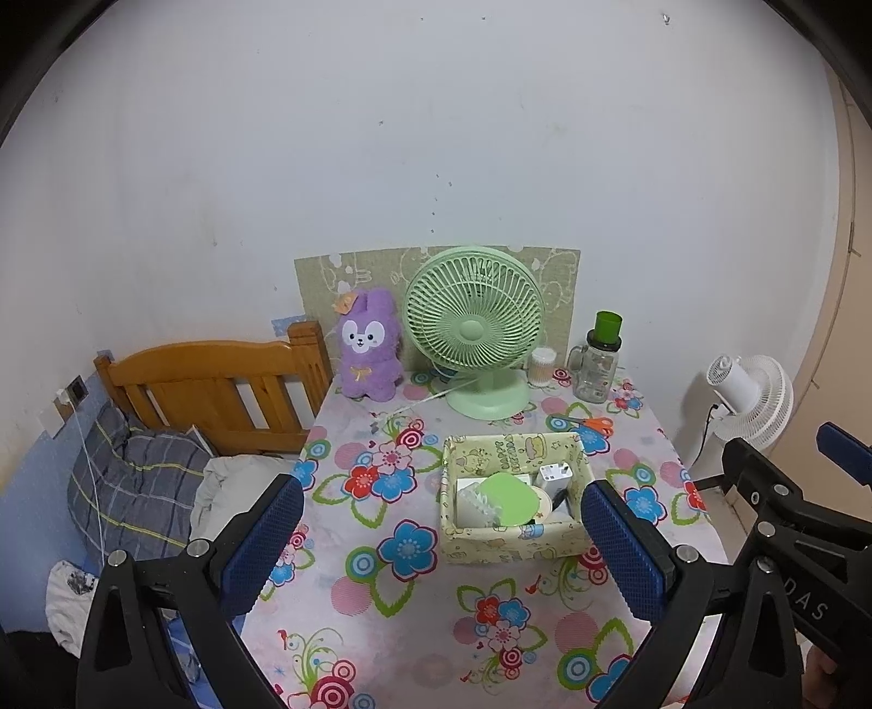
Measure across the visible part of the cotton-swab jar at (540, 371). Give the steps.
Real size ≈ 8.8 cm
Endpoints: (538, 387), (544, 347)
Apparent size = √((544 − 538)² + (387 − 347)²) = 40 px
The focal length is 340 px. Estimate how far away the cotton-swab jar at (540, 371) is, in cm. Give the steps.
Distance from the camera = focal length × real size ÷ apparent size = 340 × 8.8 ÷ 40 = 74.8 cm
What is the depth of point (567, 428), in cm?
60.2
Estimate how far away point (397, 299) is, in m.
0.685
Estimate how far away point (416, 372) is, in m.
0.777
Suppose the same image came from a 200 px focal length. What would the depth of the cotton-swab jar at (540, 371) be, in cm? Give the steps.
Distance from the camera = focal length × real size ÷ apparent size = 200 × 8.8 ÷ 40 = 44.0 cm
